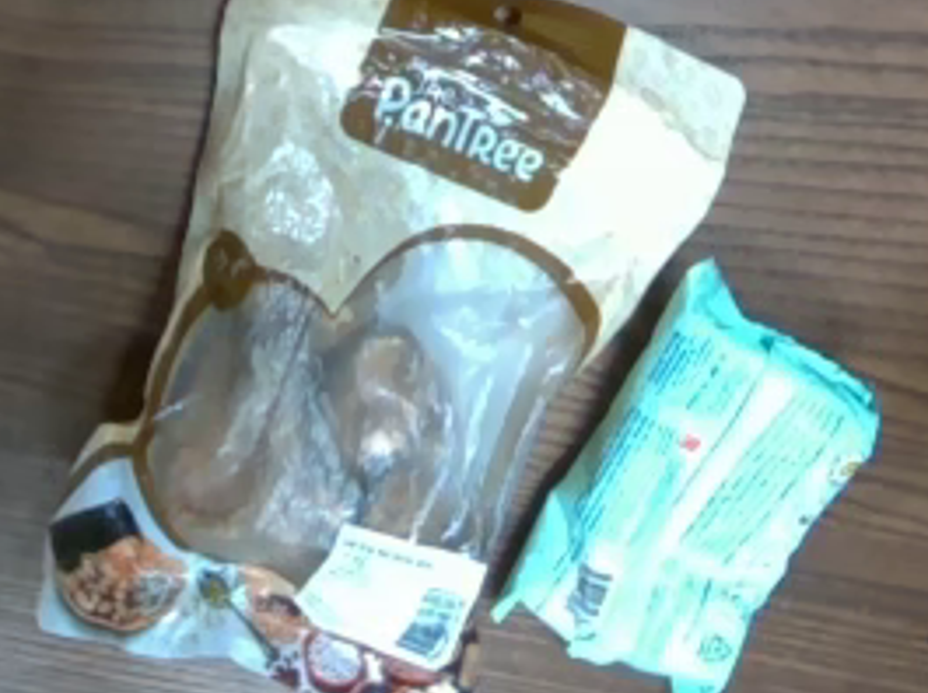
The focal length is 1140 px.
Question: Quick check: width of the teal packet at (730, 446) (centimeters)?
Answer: 7.0 cm

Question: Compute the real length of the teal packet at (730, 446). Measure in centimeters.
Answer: 11.6 cm

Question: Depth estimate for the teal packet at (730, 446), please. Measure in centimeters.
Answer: 33.8 cm

